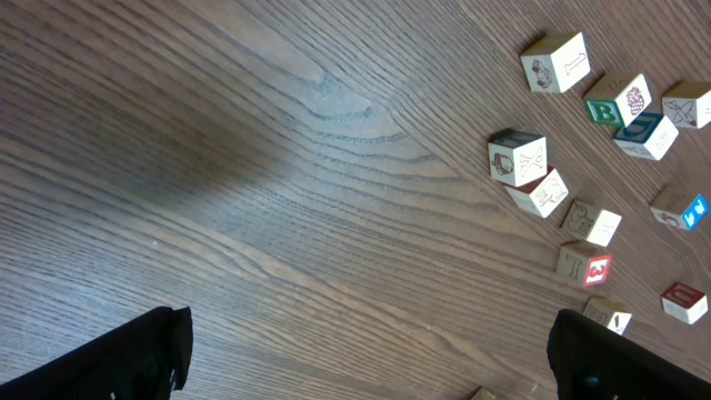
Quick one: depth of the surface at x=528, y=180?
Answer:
Around 10.6 inches.
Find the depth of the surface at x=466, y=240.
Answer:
Around 12.1 inches.
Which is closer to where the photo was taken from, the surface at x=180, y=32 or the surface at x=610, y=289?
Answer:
The surface at x=180, y=32.
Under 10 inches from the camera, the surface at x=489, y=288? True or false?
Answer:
False.
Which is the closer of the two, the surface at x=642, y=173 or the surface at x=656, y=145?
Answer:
The surface at x=656, y=145.
